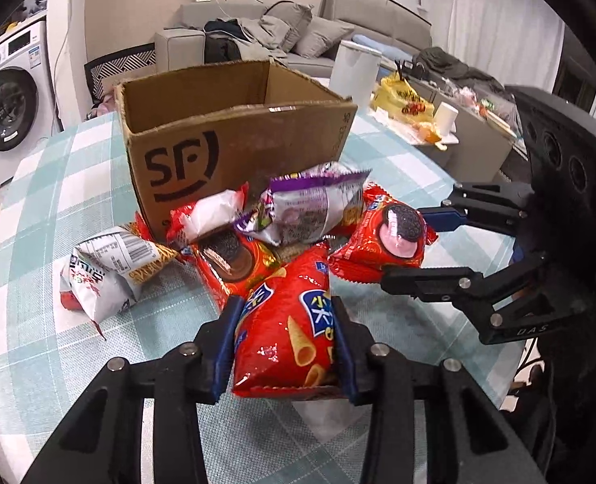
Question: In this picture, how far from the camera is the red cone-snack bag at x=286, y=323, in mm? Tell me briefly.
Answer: Somewhere near 91 millimetres.

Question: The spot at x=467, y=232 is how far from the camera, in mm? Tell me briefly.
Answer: I'd say 395 millimetres.

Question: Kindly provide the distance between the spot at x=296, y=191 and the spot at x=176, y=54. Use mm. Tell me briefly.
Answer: 1813 millimetres

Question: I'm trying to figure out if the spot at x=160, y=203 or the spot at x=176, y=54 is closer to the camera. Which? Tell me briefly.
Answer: I'd say the spot at x=160, y=203.

